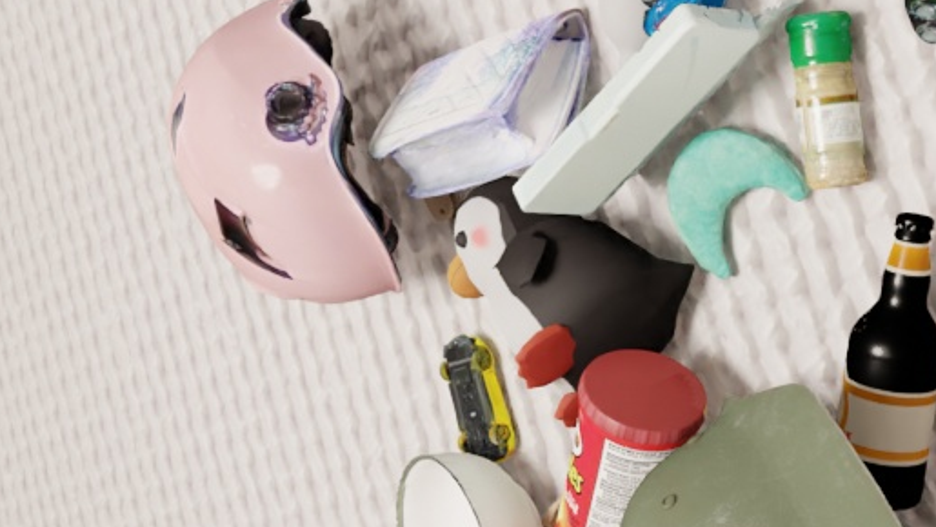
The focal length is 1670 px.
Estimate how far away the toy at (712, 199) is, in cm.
112.8
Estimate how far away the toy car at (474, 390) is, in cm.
132.7
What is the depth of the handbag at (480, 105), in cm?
123.6
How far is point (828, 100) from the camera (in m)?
1.033
